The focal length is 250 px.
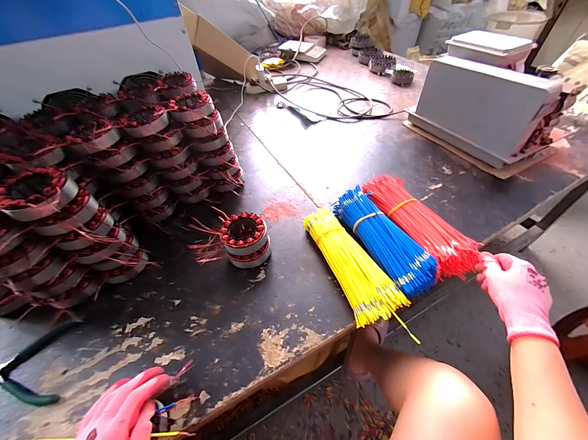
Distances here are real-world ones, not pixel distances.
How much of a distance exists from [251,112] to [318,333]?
32.03 inches

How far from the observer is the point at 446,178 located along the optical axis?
25.54 inches

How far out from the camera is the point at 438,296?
2.815ft

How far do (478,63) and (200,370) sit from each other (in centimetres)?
89.4

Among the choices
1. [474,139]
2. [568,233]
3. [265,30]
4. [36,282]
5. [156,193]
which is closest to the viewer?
[36,282]

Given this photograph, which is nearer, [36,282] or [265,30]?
[36,282]

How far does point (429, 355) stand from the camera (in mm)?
879

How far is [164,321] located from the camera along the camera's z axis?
1.468 feet

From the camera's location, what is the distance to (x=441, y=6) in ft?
5.588

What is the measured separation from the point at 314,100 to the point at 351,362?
905 millimetres

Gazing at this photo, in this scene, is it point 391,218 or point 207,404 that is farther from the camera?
point 391,218

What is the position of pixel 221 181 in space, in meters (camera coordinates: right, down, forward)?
(-0.185, -0.098, 0.647)

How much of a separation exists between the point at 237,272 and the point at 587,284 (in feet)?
4.413

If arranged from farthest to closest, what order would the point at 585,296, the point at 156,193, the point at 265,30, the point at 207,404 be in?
the point at 265,30
the point at 585,296
the point at 156,193
the point at 207,404

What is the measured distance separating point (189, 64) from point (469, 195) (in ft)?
2.477

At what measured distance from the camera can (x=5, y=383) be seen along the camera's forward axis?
15.43 inches

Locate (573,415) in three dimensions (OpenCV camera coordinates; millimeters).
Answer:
(287, 202, 261)

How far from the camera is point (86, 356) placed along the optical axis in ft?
1.374

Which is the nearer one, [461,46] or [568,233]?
[461,46]

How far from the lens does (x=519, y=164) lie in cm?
64.3

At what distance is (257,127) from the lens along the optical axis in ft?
2.856

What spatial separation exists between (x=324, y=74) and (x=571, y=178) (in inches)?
36.50

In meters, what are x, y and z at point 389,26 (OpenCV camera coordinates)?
(0.622, -1.262, 1.656)
